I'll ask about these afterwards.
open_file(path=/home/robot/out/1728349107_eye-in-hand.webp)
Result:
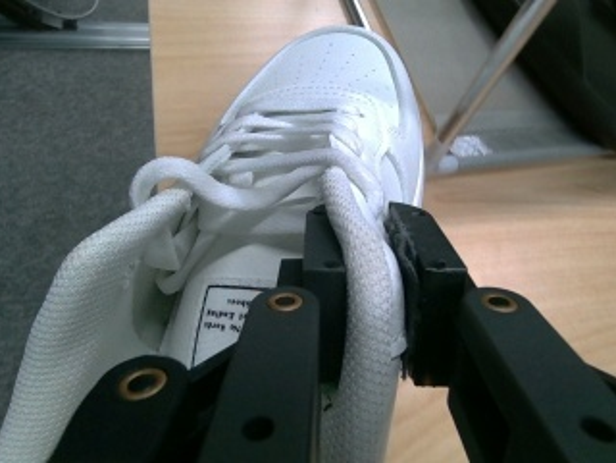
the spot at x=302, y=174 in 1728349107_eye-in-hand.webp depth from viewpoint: 12.4 cm
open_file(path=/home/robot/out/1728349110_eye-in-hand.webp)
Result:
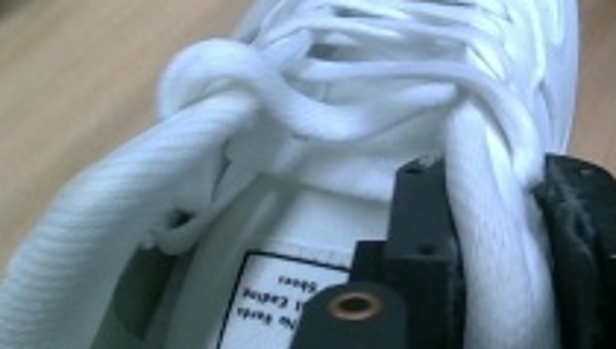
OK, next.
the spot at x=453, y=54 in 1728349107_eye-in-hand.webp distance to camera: 32.0 cm
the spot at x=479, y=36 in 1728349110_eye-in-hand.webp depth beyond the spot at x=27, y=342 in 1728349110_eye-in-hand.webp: 3.2 cm
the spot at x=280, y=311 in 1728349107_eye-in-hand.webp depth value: 7.2 cm
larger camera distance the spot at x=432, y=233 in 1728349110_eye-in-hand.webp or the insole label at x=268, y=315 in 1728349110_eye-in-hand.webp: the insole label at x=268, y=315 in 1728349110_eye-in-hand.webp
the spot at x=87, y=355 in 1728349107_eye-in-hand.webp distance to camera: 9.5 cm
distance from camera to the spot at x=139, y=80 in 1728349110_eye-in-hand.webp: 22.4 cm
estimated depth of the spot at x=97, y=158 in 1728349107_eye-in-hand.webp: 98.2 cm
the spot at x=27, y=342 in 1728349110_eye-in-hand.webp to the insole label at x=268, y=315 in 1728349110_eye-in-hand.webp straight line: 3.6 cm
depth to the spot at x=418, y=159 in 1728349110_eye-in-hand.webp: 11.3 cm
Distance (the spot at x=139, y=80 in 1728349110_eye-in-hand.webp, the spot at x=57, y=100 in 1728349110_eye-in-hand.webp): 2.5 cm
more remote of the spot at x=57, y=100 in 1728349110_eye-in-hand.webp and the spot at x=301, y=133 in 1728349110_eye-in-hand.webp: the spot at x=57, y=100 in 1728349110_eye-in-hand.webp
